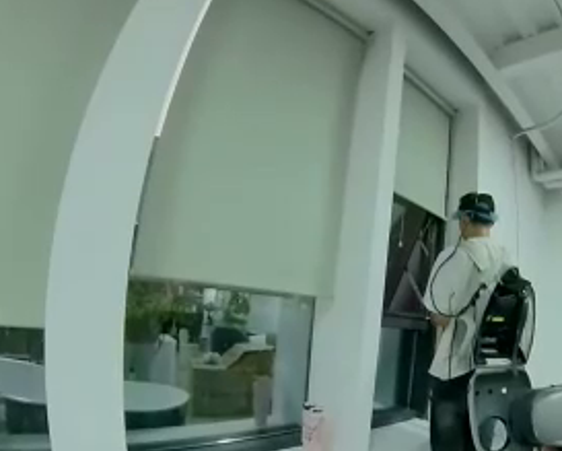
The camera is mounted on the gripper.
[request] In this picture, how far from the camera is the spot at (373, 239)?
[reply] 1216 mm.
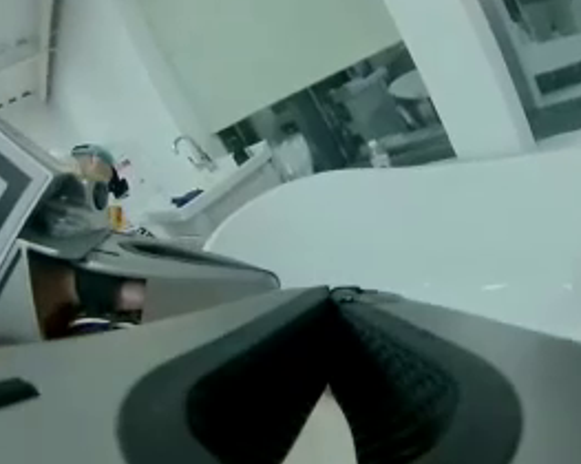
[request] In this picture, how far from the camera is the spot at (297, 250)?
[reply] 1245 mm.
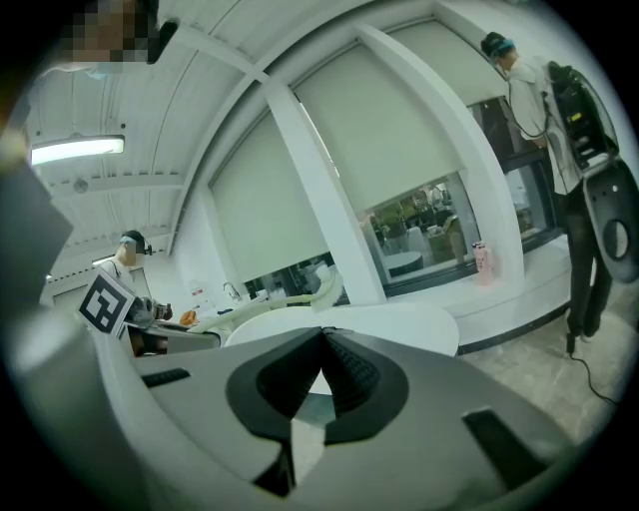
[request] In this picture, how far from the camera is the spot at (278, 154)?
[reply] 1172 mm.
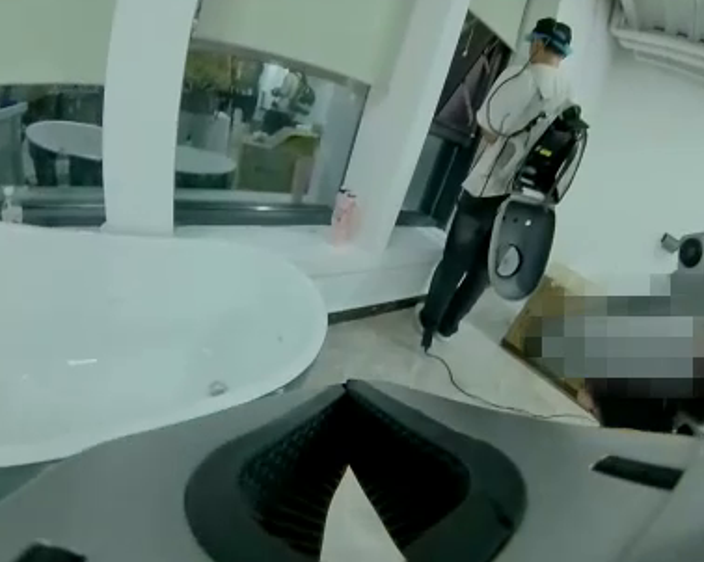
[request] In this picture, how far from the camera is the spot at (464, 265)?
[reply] 1332 mm.
